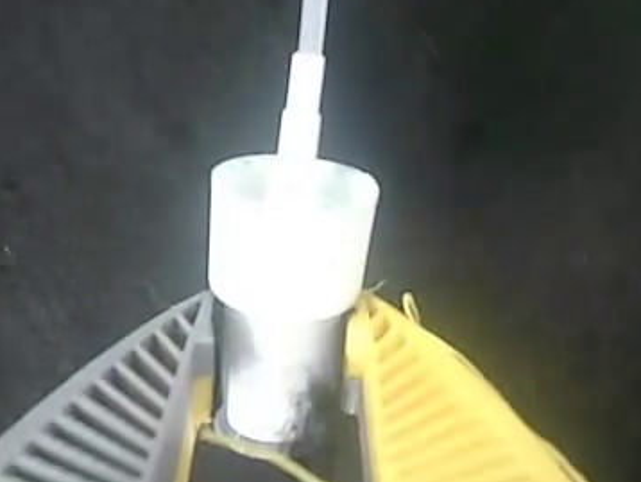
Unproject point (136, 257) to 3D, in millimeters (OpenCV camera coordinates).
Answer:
(-38, 3, 170)

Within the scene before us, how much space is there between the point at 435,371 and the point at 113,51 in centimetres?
9.1

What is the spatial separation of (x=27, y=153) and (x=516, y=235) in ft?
0.328

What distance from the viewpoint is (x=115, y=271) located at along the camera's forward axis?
171 millimetres

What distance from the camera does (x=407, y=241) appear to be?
16.2cm

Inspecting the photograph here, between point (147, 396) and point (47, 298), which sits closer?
point (147, 396)

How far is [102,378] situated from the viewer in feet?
0.346

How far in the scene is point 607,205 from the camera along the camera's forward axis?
0.157m

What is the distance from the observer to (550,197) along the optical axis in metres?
0.158

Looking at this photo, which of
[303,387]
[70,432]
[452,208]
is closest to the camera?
[70,432]

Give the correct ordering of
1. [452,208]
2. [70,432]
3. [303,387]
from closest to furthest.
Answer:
1. [70,432]
2. [303,387]
3. [452,208]

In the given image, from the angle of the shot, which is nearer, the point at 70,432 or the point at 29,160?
the point at 70,432

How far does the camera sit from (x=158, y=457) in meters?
0.096

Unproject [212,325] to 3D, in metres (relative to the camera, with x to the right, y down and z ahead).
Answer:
(-0.016, 0.013, 0.124)

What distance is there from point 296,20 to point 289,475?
0.319 feet

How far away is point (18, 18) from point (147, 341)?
80mm

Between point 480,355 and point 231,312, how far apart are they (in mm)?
66

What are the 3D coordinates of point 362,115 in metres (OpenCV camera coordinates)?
(0.008, -0.024, 0.156)

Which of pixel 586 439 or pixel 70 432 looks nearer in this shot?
pixel 70 432

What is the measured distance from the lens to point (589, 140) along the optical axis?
154mm

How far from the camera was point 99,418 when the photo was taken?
10.0cm

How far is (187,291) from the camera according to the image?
17.1 cm
